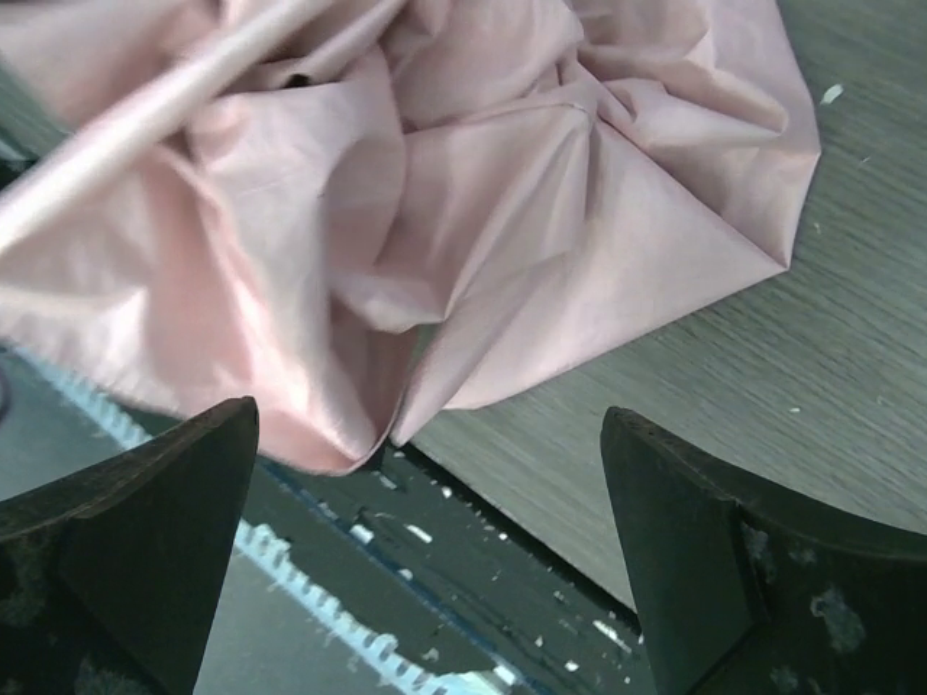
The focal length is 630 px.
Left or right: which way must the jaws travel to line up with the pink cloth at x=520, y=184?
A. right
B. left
A. right
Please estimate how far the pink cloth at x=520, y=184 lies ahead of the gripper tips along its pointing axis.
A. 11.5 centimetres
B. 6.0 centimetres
B. 6.0 centimetres
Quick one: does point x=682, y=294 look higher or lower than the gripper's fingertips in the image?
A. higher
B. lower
A. higher
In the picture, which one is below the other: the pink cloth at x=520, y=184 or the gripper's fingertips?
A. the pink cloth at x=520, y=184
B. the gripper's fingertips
B. the gripper's fingertips
